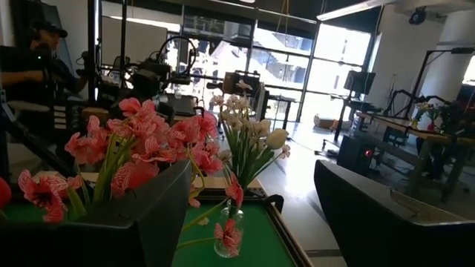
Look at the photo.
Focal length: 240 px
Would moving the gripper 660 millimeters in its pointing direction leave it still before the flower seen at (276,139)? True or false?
false

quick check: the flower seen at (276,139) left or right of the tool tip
right

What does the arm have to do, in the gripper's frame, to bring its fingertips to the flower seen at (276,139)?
right 65 millimeters, down 121 millimeters and forward 327 millimeters

